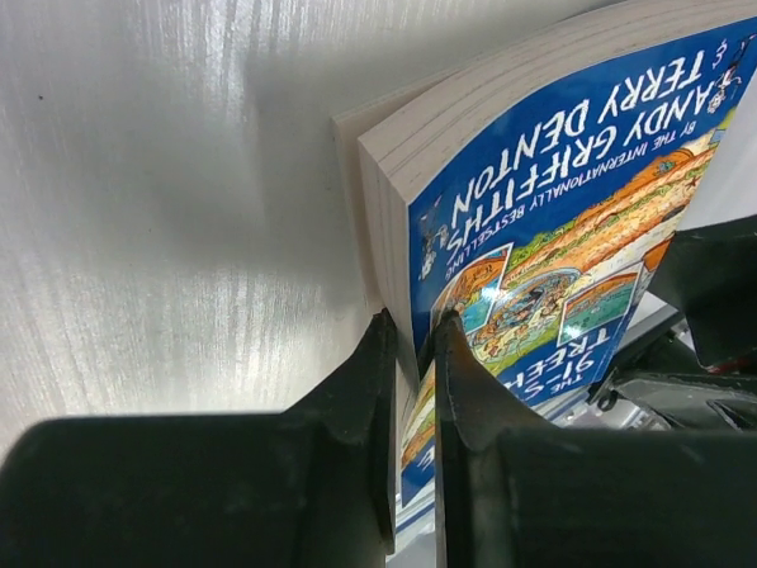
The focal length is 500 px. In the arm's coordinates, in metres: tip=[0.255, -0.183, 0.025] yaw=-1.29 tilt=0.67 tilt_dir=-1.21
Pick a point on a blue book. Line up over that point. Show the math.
Blue book: at (530, 184)
Where the gripper would land: (382, 294)
Gap right in the picture ~ 0.032 m
Gap up in the picture ~ 0.043 m
Picture right, in the arm's axes = (cos(yaw), sin(yaw)) = (cos(-1.29), sin(-1.29)) = (0.277, -0.961)
Picture up, in the arm's axes = (-sin(yaw), cos(yaw)) = (0.961, 0.277)
Move = gap right * picture right + gap up * picture up = 0.032 * (0.277, -0.961) + 0.043 * (0.961, 0.277) = (0.050, -0.019) m
New position = tip + move = (0.255, -0.183) + (0.050, -0.019) = (0.305, -0.202) m
Length of the move = sqrt(0.050**2 + (-0.019)**2) = 0.053 m
Lined up already (within 0.02 m)? 0.053 >= 0.02, so no
